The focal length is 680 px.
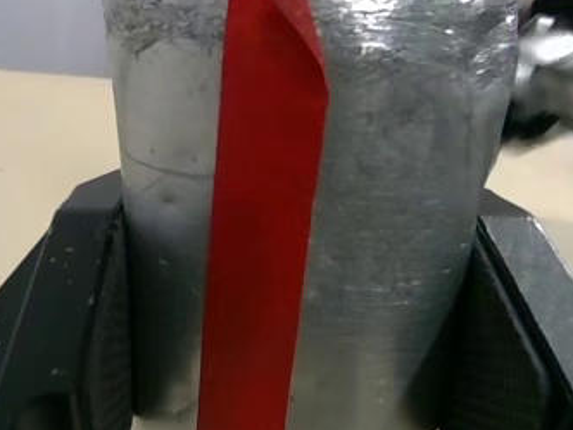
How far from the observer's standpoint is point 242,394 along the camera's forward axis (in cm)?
7.1

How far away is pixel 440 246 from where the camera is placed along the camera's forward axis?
72 millimetres

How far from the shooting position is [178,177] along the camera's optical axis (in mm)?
68

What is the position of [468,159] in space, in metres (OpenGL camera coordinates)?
(0.018, 0.006, -0.070)

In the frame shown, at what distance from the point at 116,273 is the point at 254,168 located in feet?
0.071

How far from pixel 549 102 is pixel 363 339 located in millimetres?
329

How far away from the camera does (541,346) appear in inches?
2.58

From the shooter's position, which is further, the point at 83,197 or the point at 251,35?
the point at 83,197

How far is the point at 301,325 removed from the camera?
0.069 metres

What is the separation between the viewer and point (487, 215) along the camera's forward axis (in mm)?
82

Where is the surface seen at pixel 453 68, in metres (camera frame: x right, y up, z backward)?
(0.016, 0.014, -0.065)

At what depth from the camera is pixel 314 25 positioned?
0.196 ft

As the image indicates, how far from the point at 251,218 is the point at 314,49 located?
0.017m

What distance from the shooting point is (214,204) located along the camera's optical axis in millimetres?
64

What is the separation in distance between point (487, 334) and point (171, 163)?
0.122ft

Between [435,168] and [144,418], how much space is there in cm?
4.6

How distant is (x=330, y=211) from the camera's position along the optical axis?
6.5 centimetres

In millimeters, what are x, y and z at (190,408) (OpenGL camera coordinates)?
(-11, -21, -77)
